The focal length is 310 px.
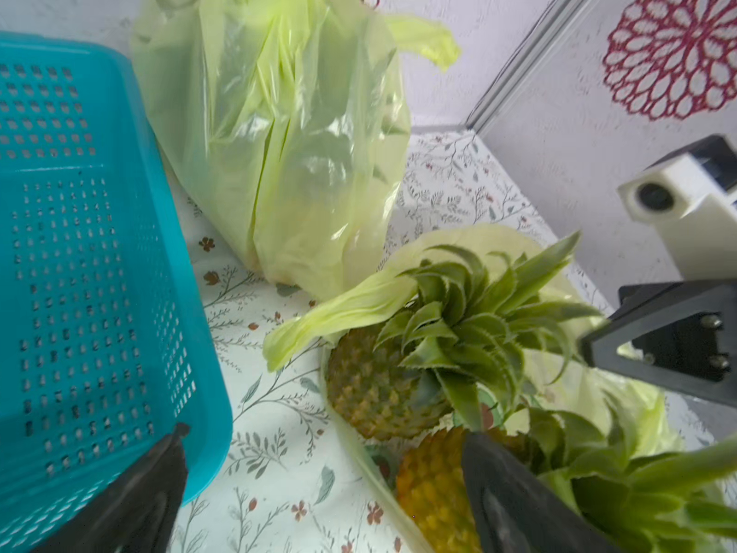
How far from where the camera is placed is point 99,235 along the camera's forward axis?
0.883ft

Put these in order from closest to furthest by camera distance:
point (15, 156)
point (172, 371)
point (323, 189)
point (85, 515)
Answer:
point (85, 515), point (323, 189), point (172, 371), point (15, 156)

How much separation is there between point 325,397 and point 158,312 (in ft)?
0.534

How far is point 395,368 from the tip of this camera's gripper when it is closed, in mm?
116

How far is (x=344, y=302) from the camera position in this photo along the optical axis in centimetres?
17.5

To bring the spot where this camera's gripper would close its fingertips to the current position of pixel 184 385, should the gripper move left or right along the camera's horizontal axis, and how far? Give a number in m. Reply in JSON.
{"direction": "left", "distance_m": 0.109}

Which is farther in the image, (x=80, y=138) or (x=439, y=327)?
(x=80, y=138)

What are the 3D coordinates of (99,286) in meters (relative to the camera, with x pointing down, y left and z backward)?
(0.009, 0.241, -0.251)

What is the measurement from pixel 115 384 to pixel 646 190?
1.314 feet

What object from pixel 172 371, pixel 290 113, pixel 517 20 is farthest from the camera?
pixel 517 20

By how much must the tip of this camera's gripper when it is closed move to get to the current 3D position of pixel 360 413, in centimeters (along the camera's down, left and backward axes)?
(5.3, -0.3, -15.3)

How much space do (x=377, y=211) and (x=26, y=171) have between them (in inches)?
13.46

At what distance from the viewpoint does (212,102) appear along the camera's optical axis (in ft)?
0.493

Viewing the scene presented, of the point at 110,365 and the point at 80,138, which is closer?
the point at 110,365

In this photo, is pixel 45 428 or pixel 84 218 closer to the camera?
pixel 45 428

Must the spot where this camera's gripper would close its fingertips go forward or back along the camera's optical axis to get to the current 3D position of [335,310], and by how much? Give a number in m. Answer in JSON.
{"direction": "forward", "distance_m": 0.076}

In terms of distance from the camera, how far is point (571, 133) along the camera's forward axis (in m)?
0.623

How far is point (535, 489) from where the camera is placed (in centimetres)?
7.3

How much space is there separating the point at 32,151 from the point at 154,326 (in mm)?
205

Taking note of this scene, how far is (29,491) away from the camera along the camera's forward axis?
0.182 metres

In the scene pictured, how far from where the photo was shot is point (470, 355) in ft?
0.558

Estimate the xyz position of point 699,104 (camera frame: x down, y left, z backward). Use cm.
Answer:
(-23.3, -47.4, -50.5)

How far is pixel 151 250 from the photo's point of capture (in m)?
0.224

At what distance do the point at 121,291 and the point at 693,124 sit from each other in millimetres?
779

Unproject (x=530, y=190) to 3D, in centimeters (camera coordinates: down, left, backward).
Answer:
(-17.4, -34.1, -70.4)

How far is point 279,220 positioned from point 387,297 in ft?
0.300

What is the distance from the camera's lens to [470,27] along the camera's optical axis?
0.511 meters
